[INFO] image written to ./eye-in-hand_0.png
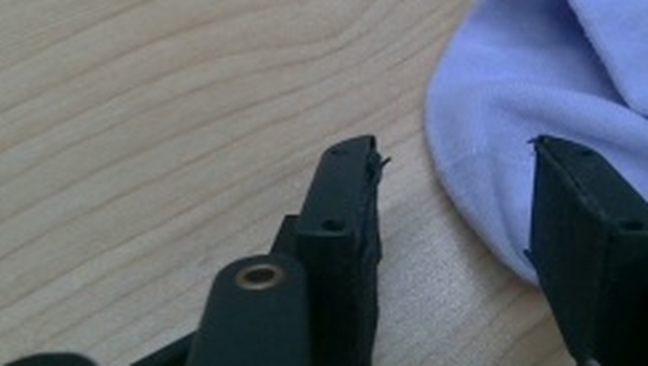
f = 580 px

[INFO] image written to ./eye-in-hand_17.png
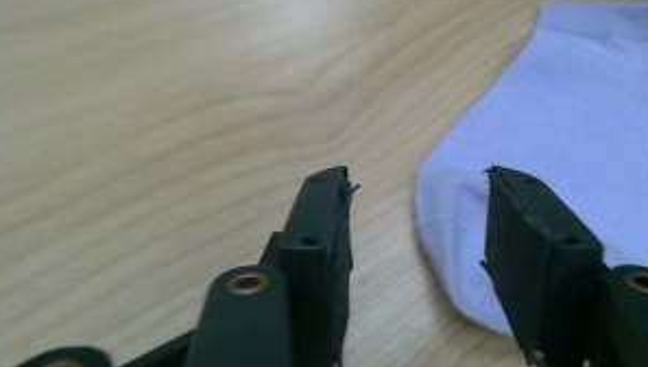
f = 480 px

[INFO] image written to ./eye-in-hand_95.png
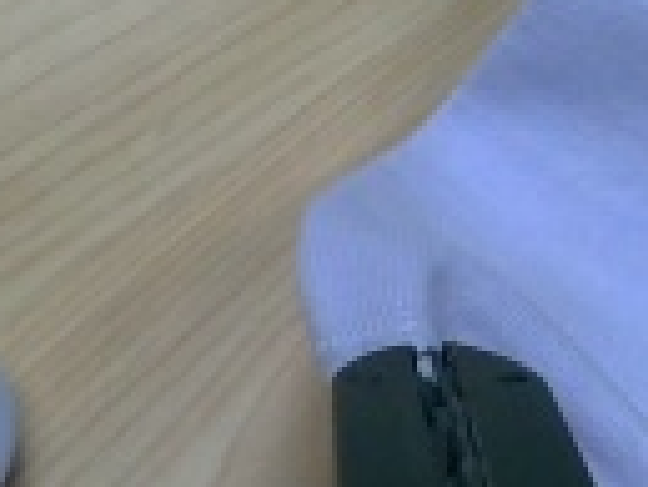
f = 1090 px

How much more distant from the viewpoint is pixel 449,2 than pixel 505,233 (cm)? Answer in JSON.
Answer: {"estimate_cm": 4}
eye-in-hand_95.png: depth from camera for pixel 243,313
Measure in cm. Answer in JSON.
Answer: {"estimate_cm": 18}
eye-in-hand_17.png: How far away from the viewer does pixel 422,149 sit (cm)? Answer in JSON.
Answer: {"estimate_cm": 17}
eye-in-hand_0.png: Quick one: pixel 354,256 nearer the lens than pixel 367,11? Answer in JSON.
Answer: {"estimate": true}
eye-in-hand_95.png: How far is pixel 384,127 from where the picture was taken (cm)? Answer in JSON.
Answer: {"estimate_cm": 20}
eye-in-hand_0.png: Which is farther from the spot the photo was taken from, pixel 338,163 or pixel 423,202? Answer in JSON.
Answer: {"estimate": "pixel 423,202"}
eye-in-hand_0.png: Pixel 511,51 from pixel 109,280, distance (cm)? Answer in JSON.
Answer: {"estimate_cm": 10}
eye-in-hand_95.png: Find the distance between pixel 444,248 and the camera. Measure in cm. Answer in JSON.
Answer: {"estimate_cm": 17}
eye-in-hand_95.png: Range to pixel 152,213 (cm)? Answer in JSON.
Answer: {"estimate_cm": 19}
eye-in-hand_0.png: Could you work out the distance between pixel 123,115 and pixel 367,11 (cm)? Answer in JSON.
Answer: {"estimate_cm": 6}
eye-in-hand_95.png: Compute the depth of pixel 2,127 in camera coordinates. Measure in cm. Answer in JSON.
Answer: {"estimate_cm": 19}
